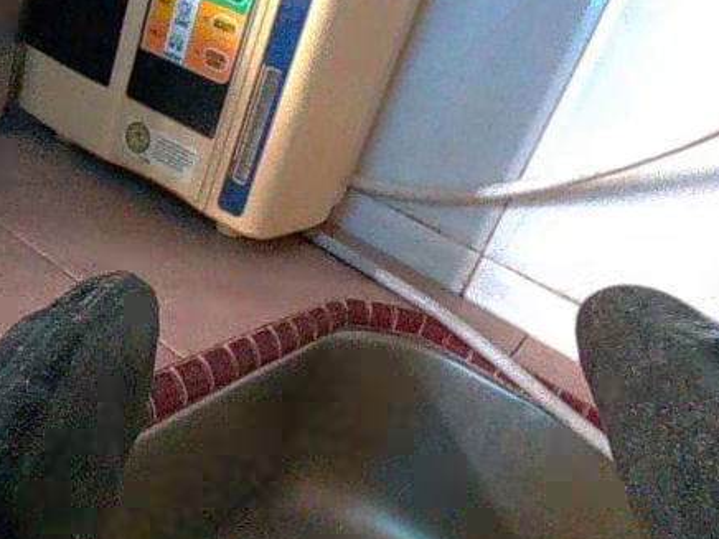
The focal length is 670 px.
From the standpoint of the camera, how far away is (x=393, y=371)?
42.7 centimetres

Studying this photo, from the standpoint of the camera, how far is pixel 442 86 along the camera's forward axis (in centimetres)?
49.1

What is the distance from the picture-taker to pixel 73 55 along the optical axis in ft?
1.344

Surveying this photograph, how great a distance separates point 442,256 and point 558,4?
192 millimetres

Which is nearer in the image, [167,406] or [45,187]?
[167,406]

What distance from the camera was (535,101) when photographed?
46.7 centimetres

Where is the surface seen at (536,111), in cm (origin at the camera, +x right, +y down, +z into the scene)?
(12.2, -11.1, 46.7)

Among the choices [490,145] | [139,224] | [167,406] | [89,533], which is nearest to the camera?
[89,533]

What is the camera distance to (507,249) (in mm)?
486

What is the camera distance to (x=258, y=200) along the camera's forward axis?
38.3 cm

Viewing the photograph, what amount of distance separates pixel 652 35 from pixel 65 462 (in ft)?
1.515

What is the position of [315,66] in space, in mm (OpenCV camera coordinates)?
(-25, -111, 358)

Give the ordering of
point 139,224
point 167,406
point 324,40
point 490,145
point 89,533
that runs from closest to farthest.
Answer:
1. point 89,533
2. point 167,406
3. point 324,40
4. point 139,224
5. point 490,145

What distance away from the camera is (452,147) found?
49.3cm

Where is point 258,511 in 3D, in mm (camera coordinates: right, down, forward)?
(-61, 144, 389)

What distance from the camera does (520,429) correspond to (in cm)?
40.8

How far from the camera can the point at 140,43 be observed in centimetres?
38.7

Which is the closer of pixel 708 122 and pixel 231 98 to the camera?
pixel 231 98

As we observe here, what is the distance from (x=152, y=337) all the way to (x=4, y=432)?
3.8 cm

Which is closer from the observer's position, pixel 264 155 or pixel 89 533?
pixel 89 533

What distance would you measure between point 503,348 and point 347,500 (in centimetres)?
14.3

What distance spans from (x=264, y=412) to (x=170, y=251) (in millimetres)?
111

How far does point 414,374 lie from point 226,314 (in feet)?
0.457
